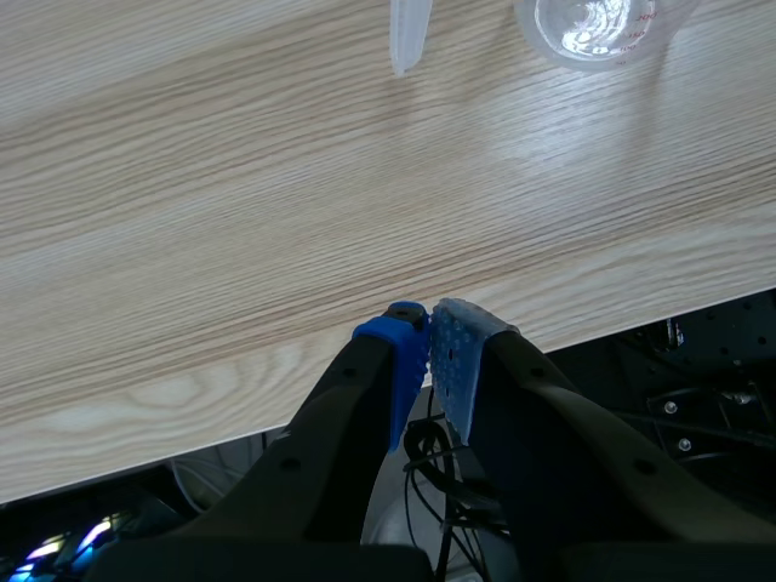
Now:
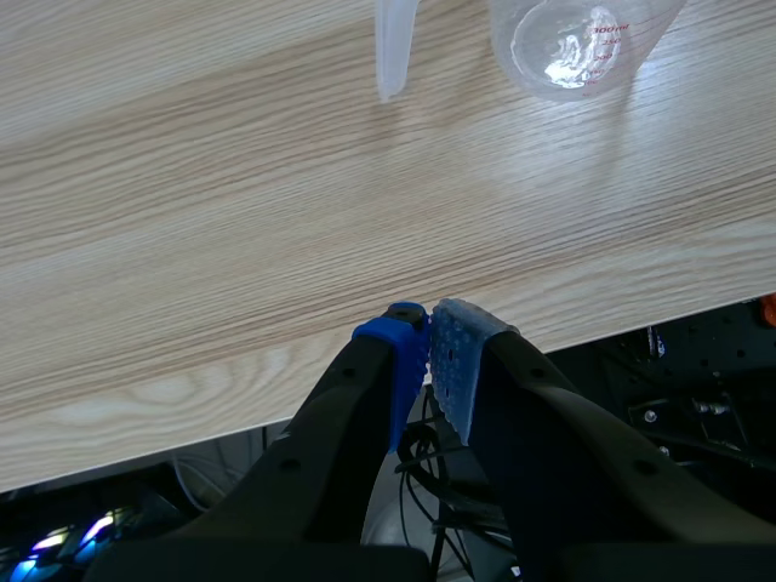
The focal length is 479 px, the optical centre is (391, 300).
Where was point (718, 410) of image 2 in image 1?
[744, 399]
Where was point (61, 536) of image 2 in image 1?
[56, 544]
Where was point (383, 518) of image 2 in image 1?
[387, 516]
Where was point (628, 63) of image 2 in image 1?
[663, 29]
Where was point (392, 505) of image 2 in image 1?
[396, 503]
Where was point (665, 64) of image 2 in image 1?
[701, 30]
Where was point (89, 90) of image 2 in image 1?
[75, 70]
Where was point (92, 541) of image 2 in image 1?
[89, 547]
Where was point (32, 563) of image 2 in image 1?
[26, 574]
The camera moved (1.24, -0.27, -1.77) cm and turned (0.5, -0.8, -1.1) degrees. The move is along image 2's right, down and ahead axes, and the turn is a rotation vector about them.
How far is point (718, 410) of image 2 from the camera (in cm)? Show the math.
Same point in image 1: (744, 399)
Lens distortion: small
Without the rotation = (744, 399) rotated by (-0.5, 0.8, 1.1) degrees = (753, 411)
Parallax in x = 753 - 718 = 35 px
Pixels from centre = 753 - 391 = 362 px
Depth = (focal length * move right - pixels from centre * move ahead) / parallax = (479 * 1.24 - 362 * (-1.77)) / 35 = (593.96 - (-640.74)) / 35 = 1234.7 / 35 = 35.3 cm
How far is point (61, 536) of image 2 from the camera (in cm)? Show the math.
Same point in image 1: (56, 544)
Lens distortion: small
Without the rotation = (56, 544) rotated by (-0.5, 0.8, 1.1) degrees = (60, 541)
Parallax in y = 541 - 536 = 5 px, too small to triangulate
Depth ≈ 80.8 cm
